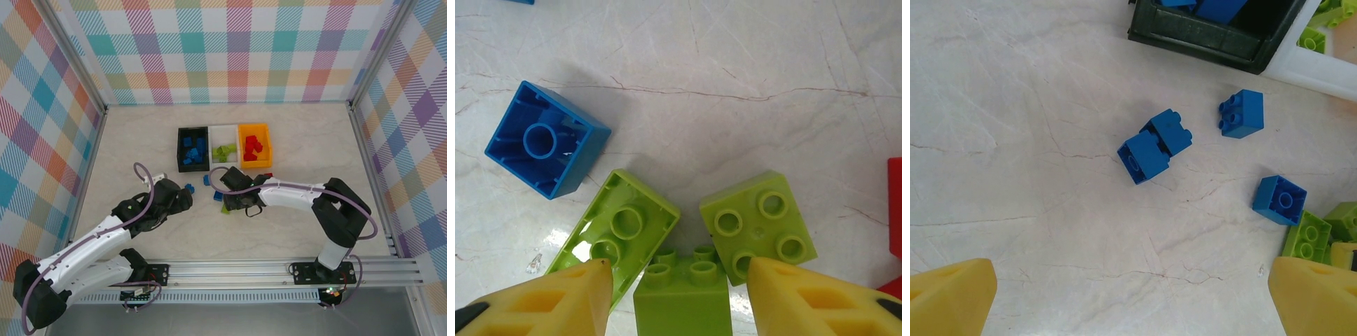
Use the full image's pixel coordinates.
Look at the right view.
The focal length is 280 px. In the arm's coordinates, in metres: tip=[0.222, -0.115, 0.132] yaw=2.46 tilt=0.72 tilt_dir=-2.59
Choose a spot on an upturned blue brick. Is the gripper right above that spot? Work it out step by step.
Upturned blue brick: at (1279, 199)
Spot straight below the gripper: (1086, 249)
Gap right in the image ≈ 0.153 m
Gap up in the image ≈ 0.037 m
Image right, in the arm's axes = (cos(yaw), sin(yaw)) = (cos(2.46), sin(2.46)) = (-0.777, 0.630)
Image up, in the arm's axes = (-sin(yaw), cos(yaw)) = (-0.630, -0.777)
Move = gap right · image right + gap up · image up = 0.153 · (-0.777, 0.630) + 0.037 · (-0.630, -0.777) = (-0.142, 0.068) m
New position = tip + move = (0.222, -0.115) + (-0.142, 0.068) = (0.080, -0.047) m
Length of the move = √((-0.142)² + 0.068²) = 0.157 m
Lined up (within 0.02 m)? 0.157 ≥ 0.02, so no
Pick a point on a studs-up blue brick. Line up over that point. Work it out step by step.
Studs-up blue brick: at (1241, 113)
Spot straight below the gripper: (1086, 249)
Gap right in the image ≈ 0.116 m
Gap up in the image ≈ 0.104 m
Image right, in the arm's axes = (cos(yaw), sin(yaw)) = (cos(2.46), sin(2.46)) = (-0.777, 0.630)
Image up, in the arm's axes = (-sin(yaw), cos(yaw)) = (-0.630, -0.777)
Move = gap right · image right + gap up · image up = 0.116 · (-0.777, 0.630) + 0.104 · (-0.630, -0.777) = (-0.156, -0.008) m
New position = tip + move = (0.222, -0.115) + (-0.156, -0.008) = (0.066, -0.123) m
Length of the move = √((-0.156)² + (-0.008)²) = 0.156 m
Lined up already (within 0.02 m)? 0.156 ≥ 0.02, so no
